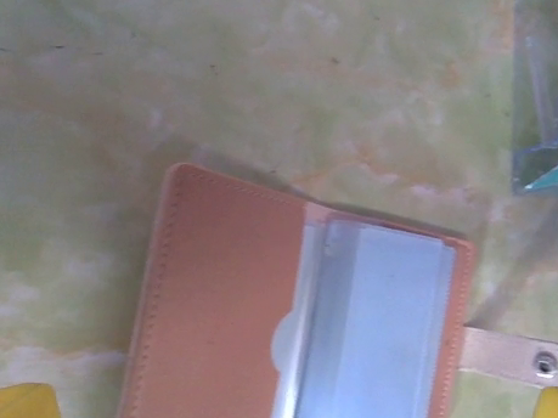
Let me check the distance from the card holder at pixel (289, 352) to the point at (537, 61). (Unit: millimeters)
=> 206 mm
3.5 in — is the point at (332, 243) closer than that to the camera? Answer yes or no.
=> No
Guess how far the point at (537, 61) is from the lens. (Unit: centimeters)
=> 25.7 cm
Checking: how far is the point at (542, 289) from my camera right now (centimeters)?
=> 26.1 cm
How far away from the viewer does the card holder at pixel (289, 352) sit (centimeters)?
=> 18.1 cm
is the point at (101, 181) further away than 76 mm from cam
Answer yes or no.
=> Yes
